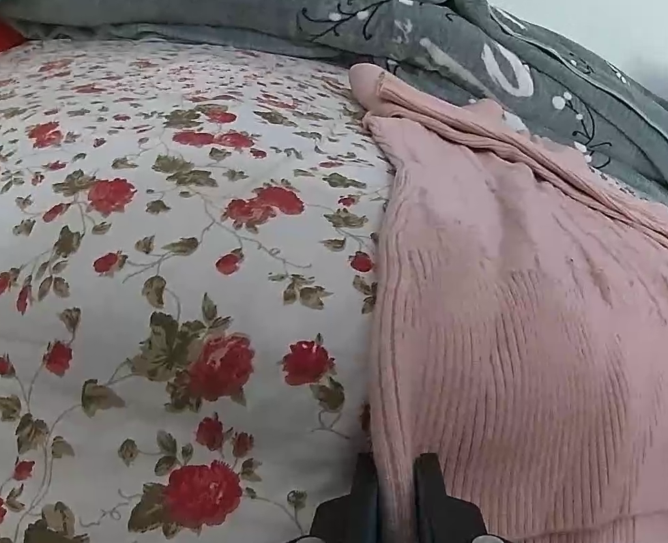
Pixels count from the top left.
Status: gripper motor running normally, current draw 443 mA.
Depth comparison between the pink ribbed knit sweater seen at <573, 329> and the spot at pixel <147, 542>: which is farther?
the pink ribbed knit sweater seen at <573, 329>
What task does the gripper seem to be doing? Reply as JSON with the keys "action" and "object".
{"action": "gripping the edge, perhaps to fold or move it", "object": "pink garment"}
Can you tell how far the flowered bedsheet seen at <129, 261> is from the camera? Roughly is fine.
approx. 13 cm
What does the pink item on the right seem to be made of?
It seems to be made of soft, ribbed knit fabric.
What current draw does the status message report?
443 mA
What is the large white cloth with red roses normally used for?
It is normally used to cover a bed.
